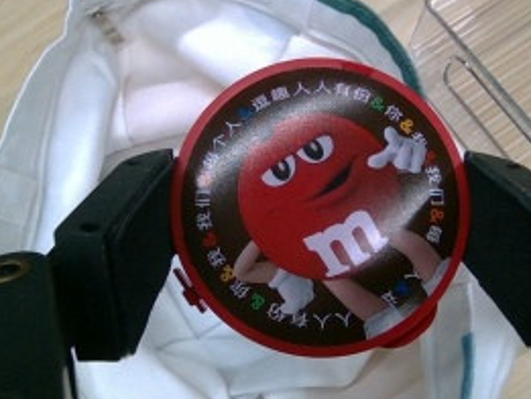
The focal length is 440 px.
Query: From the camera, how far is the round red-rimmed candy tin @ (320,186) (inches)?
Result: 3.2 inches
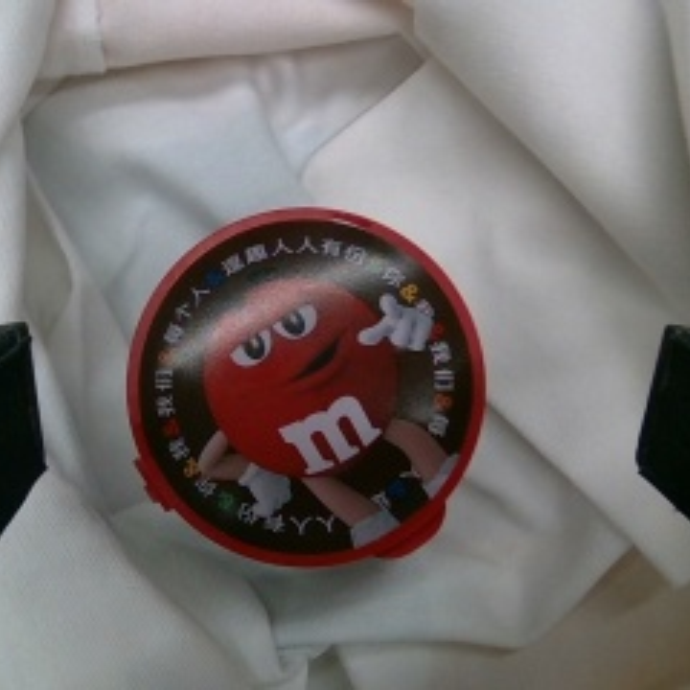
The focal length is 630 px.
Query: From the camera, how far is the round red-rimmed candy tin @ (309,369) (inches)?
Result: 4.3 inches
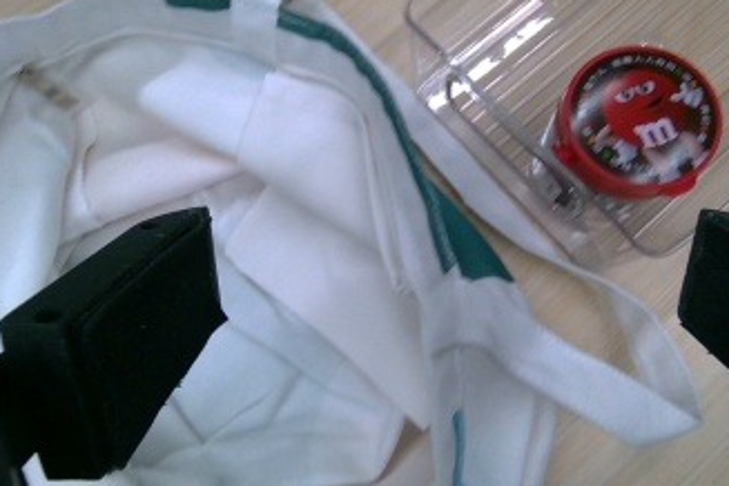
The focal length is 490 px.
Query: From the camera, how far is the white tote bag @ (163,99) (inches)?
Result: 9.9 inches
